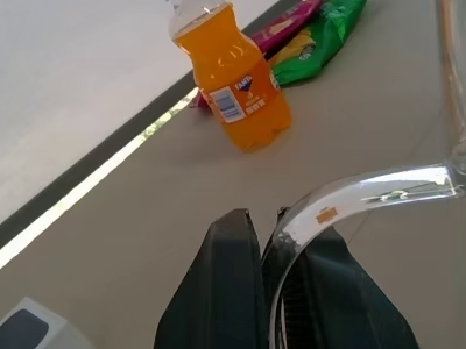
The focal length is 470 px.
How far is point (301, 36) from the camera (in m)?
0.49
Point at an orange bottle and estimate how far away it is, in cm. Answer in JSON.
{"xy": [234, 79], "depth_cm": 37.0}
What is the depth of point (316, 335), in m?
0.06
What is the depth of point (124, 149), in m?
0.74
